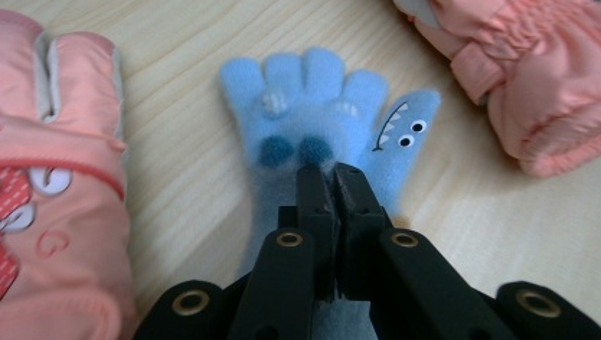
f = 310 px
Who's closer to the camera, the point at (493,77) or the point at (51,205)?
the point at (51,205)
Which is closer: the point at (180,288), the point at (381,90)?
the point at (180,288)
Can you tell how far the point at (379,29) is from the camera (cm)? Roughly is fine. Say it as you would aloud.
seventeen centimetres
